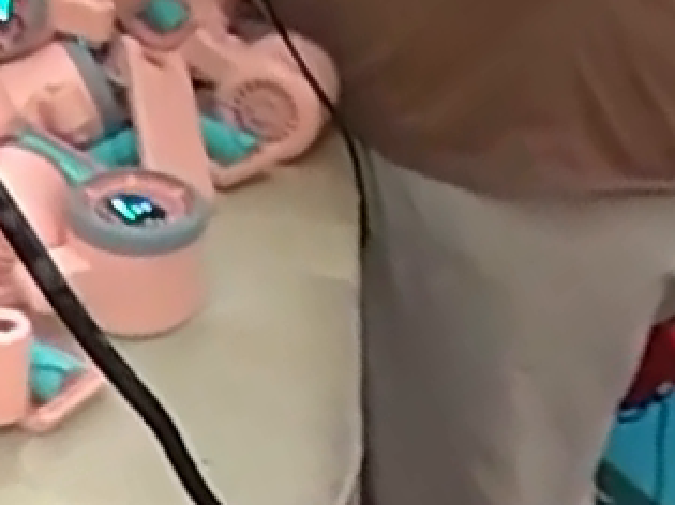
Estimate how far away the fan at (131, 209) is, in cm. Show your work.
Edges: (152, 54), (127, 339)
Actual span ≈ 13.4 cm
Span in pixels = √((152 − 127)² + (339 − 54)²) = 286 px
Focal length ≈ 1290 px
Distance from the camera = focal length × actual span / span in pixels = 1290 × 13.4 / 286 = 60.4 cm
